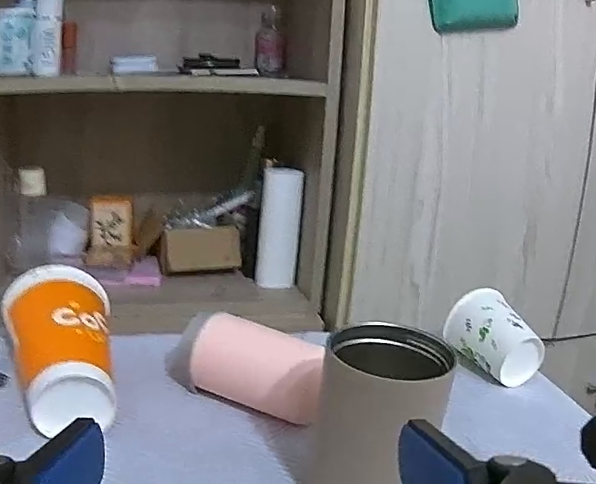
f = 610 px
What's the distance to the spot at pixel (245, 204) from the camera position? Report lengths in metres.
1.032 metres, roughly.

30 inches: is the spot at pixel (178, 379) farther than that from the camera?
No.

